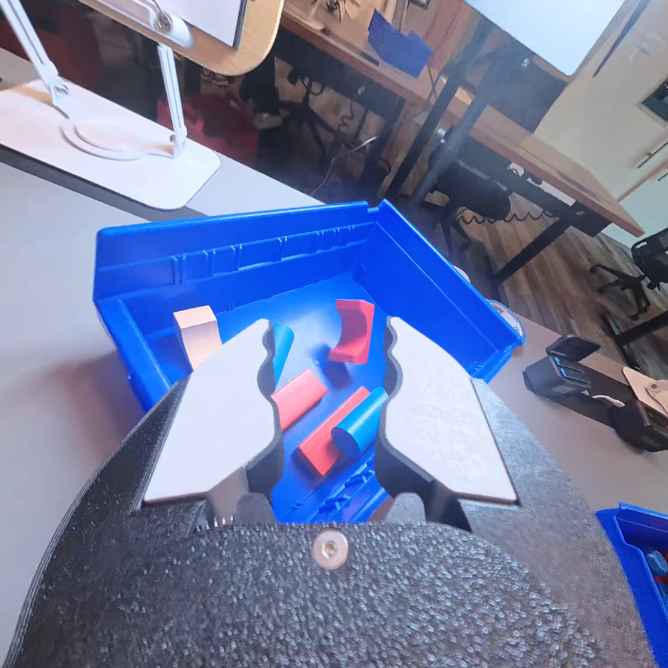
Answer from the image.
- point (618, 381) camera depth (inches): 24
- point (13, 548) depth (inches): 6
- depth at point (621, 157) (inches): 148
- point (331, 103) observed depth (inches): 114
- depth of point (498, 424) (inches): 3
- measured depth of point (31, 189) (inches): 11
